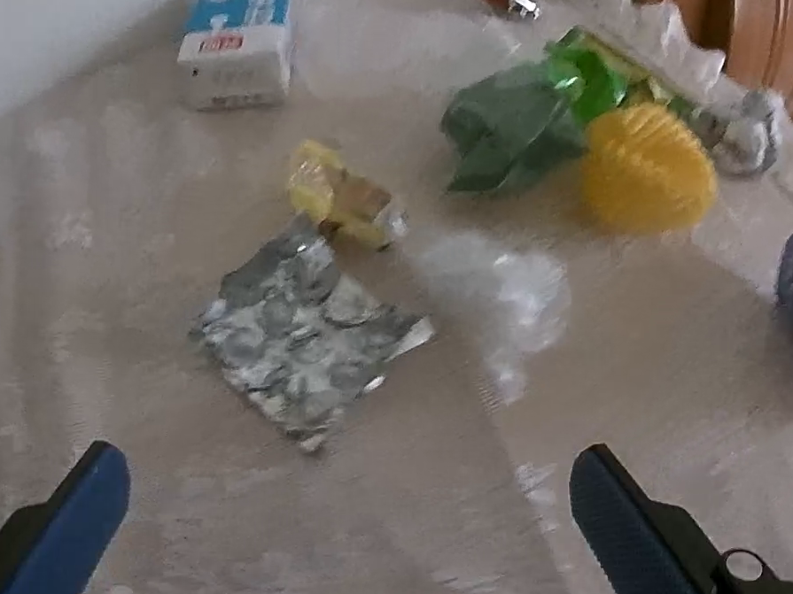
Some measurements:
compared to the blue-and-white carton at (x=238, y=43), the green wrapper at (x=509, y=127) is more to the right in this shot.
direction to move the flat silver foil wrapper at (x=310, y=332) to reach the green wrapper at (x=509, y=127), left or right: right
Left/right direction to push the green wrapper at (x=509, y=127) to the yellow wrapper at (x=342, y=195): left.
